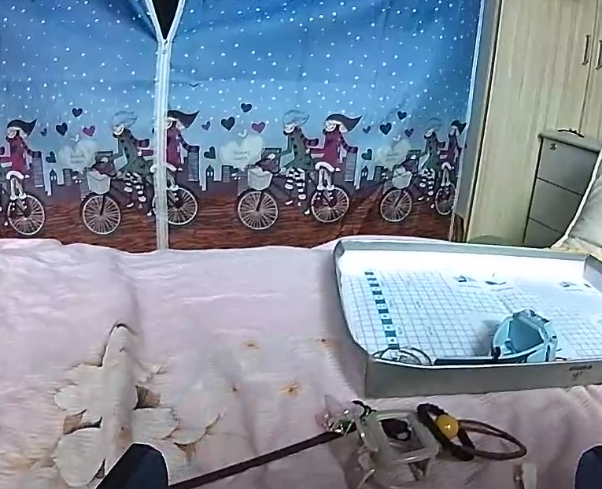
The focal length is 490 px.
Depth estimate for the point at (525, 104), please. ~126.3 cm
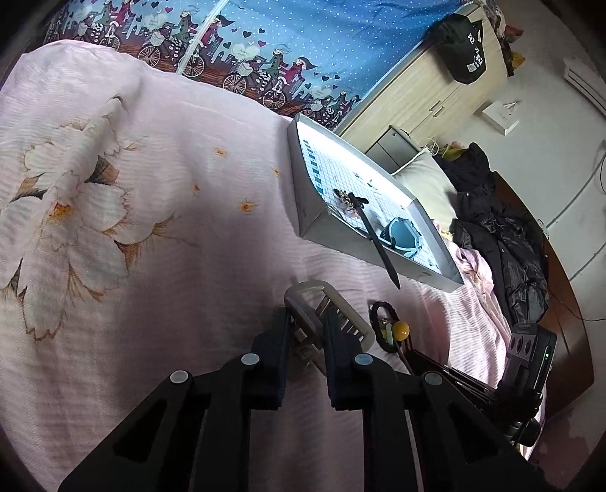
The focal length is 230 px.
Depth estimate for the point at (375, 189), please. ~41.6 cm
